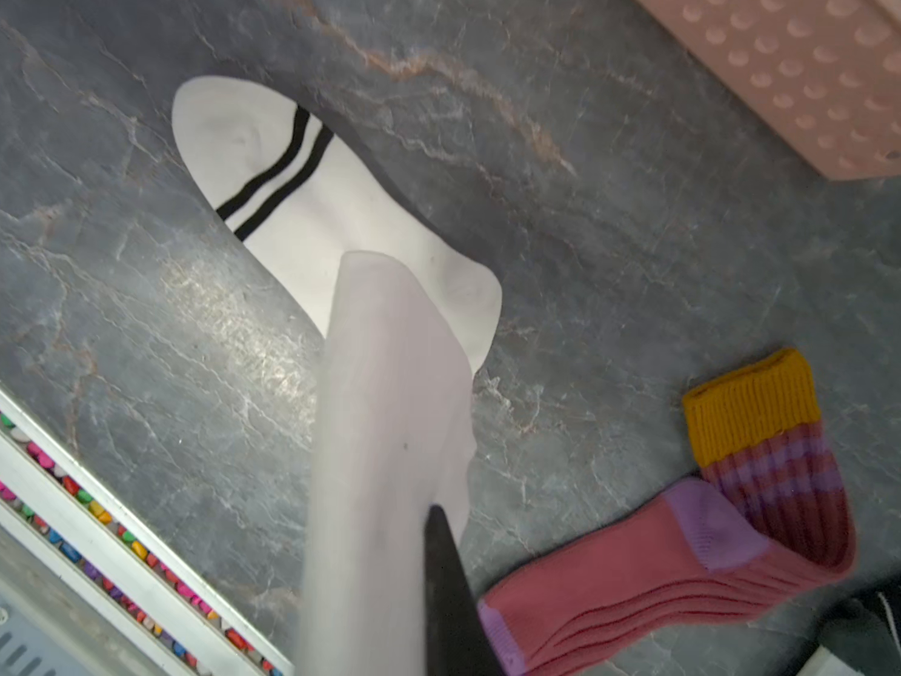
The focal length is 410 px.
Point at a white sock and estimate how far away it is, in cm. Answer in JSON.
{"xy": [317, 210], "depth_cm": 21.2}
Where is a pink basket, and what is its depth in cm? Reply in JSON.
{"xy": [863, 86], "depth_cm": 16.2}
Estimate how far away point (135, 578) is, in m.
0.237
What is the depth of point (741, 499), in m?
0.236
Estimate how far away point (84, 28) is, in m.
0.200
